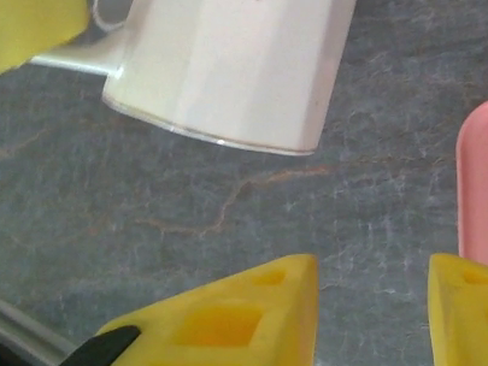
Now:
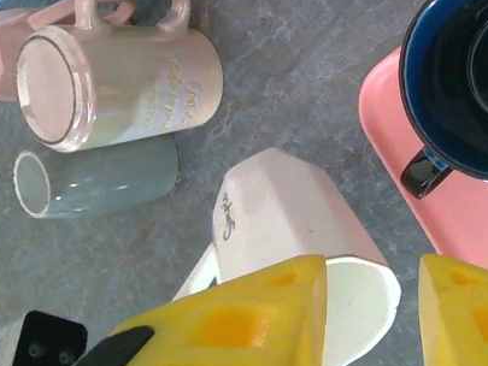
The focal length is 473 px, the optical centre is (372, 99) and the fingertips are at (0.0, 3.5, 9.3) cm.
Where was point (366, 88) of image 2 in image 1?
[481, 110]
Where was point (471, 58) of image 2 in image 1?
out of view
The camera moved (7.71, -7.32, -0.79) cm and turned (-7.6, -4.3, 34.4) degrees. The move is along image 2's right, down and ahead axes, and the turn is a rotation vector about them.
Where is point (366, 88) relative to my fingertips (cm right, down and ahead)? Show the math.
In image 1: (481, 110)
Lens distortion: small
With the camera's turn undone = (481, 110) rotated by (7.6, 4.3, -34.4) degrees = (487, -26)
Parallax in x = 487 - 366 = 121 px
Pixels from centre = 487 - 372 = 115 px
Depth = (focal length * move right - pixels from centre * move ahead) / parallax = (473 * 7.71 - 115 * (-0.79)) / 121 = (3646.83 - (-90.85)) / 121 = 3737.68 / 121 = 30.9 cm
Right of the camera = (x - centre x) * depth / focal length = (366 - 372) * 30.9 / 473 = -0.4 cm
Down from the camera = (y - centre y) * depth / focal length = (88 - 99) * 30.9 / 473 = -0.7 cm
Offset = (right, down, depth) - fingertips = (-0.4, -0.7, 30.9) - (0.0, 3.5, 9.3) = (-0.4, -4.2, 21.6) cm
Is that point where the fingertips would close? no
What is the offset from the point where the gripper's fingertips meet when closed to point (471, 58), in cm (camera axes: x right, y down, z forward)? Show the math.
In image 1: out of view, so can't triangulate
Depth by eye ≈ 27.1 cm
Right of the camera = (x - centre x) * depth / focal length = (471 - 372) * 27.1 / 473 = 5.7 cm
Down from the camera = (y - centre y) * depth / focal length = (58 - 99) * 27.1 / 473 = -2.3 cm
Offset = (right, down, depth) - fingertips = (5.7, -2.3, 27.1) - (0.0, 3.5, 9.3) = (5.7, -5.8, 17.8) cm
Is that point where the fingertips would close? no
